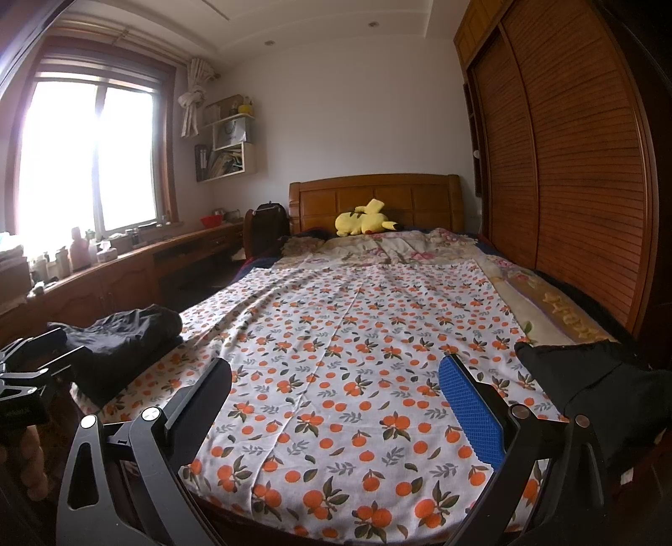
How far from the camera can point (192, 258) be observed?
63.90 inches

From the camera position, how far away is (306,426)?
36.3 centimetres

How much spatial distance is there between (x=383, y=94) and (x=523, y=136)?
57.22 inches

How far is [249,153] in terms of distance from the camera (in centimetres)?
210.2

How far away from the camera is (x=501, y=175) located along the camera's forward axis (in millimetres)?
1299

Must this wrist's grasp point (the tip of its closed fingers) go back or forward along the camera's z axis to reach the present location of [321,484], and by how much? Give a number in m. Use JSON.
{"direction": "forward", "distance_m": 0.133}

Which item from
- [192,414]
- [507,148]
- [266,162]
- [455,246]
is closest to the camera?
[192,414]

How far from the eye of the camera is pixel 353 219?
6.482 ft

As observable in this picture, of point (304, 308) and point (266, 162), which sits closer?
point (304, 308)

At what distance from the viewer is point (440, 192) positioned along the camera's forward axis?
1.970 metres

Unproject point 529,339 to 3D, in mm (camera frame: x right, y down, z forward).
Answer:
(485, 135, 501)

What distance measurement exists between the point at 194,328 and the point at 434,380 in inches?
29.81

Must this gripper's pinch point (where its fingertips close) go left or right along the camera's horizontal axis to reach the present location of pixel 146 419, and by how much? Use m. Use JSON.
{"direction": "left", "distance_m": 0.063}

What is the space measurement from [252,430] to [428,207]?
6.831ft

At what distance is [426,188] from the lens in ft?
6.531

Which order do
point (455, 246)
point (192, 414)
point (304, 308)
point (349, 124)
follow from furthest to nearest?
point (349, 124) > point (455, 246) > point (304, 308) > point (192, 414)

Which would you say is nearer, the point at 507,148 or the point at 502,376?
the point at 502,376

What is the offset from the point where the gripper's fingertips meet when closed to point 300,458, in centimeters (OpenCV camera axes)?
(-5.0, 20.5, 17.1)

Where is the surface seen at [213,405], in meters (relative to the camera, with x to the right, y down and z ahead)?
(-0.051, 0.050, 0.090)

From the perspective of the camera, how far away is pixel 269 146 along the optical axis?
7.143 ft

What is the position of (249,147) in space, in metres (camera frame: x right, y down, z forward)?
(-0.802, -1.296, 2.083)

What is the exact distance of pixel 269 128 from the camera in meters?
2.118

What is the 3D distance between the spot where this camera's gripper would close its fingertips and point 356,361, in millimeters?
442

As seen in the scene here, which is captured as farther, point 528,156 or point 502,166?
point 502,166

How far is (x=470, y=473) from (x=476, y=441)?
0.923ft

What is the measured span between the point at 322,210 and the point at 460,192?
121.7 cm

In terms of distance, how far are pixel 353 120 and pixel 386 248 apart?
1.276 metres
